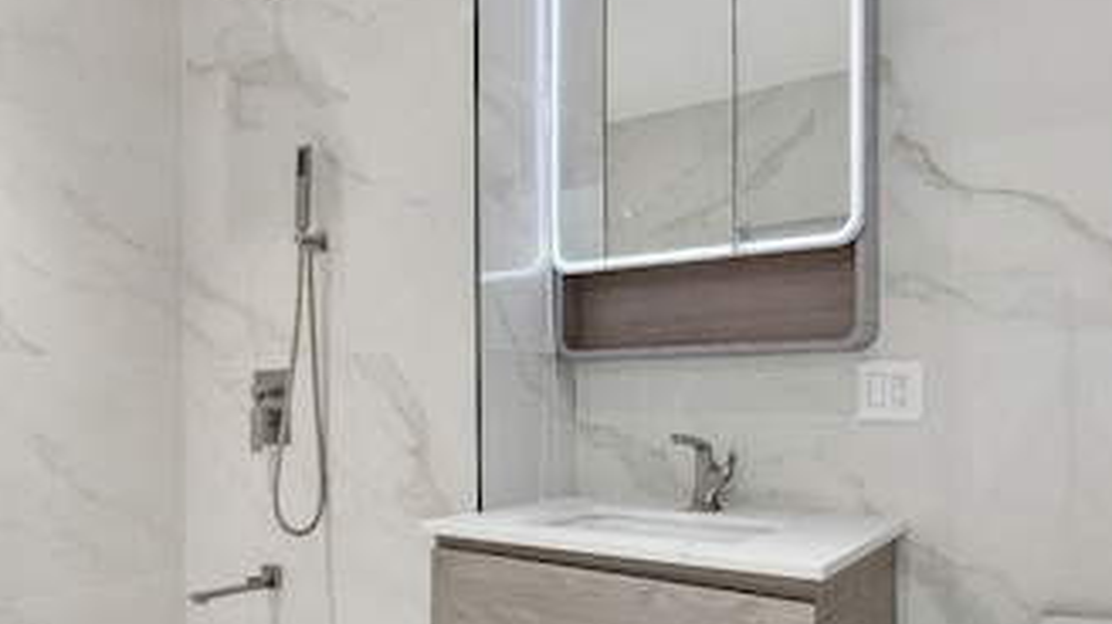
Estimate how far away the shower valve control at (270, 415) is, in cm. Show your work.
Opposite edges: (266, 368), (265, 451)
True size ≈ 19.6 cm
Size in pixels = √((266 - 265)² + (451 - 368)²) = 83 px
Focal length ≈ 870 px
Distance from the camera = focal length · true size / size in pixels = 870 · 19.6 / 83 = 205.4 cm
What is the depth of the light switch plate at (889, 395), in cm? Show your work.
Opposite edges: (856, 391), (924, 391)
True size ≈ 12.6 cm
Size in pixels = 924 - 856 = 68 px
Distance from the camera = focal length · true size / size in pixels = 870 · 12.6 / 68 = 161.2 cm
